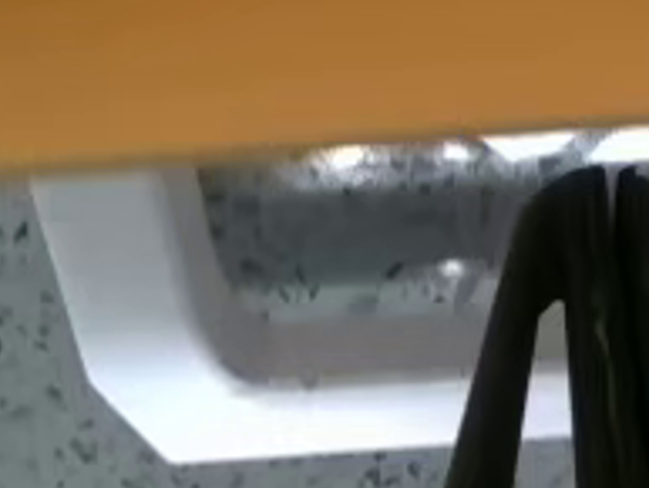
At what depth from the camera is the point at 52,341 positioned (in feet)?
0.577

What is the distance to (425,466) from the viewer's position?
18.2 cm

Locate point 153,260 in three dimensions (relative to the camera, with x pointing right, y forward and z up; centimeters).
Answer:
(-1.9, 13.0, -0.2)

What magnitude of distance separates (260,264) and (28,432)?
5.0cm

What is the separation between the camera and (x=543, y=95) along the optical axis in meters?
0.088

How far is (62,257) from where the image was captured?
131 mm

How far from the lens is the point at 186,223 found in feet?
0.442

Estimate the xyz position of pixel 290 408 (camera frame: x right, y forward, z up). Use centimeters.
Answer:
(-0.4, 13.8, -2.1)

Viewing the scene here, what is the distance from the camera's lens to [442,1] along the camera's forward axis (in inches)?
4.43

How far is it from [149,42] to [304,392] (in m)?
0.049

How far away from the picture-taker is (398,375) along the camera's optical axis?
5.41 inches

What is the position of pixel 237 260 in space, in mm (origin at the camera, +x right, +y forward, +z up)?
(-12, 167, -3)

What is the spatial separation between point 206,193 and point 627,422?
8.6cm

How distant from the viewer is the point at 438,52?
0.327ft

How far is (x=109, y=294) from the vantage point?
0.435ft
